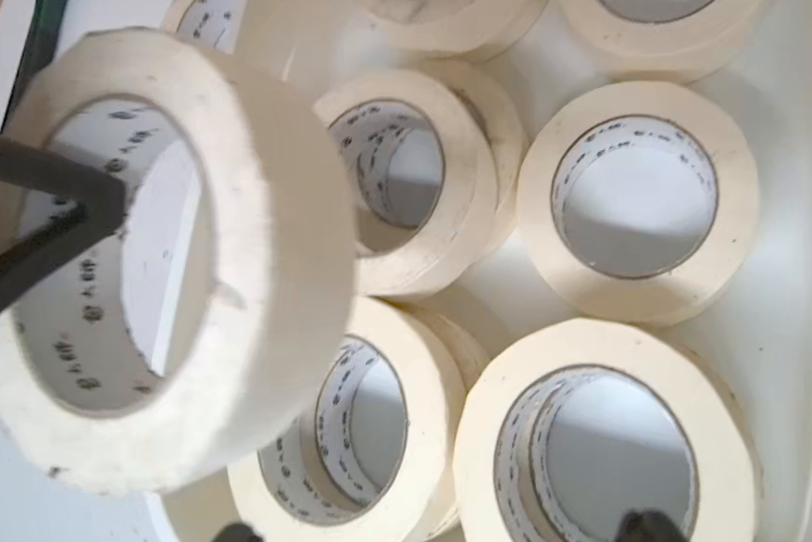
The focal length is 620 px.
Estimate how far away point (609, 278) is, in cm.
30.6
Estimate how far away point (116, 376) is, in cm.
19.4
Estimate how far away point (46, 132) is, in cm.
18.6
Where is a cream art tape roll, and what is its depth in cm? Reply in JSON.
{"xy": [636, 187], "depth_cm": 34.8}
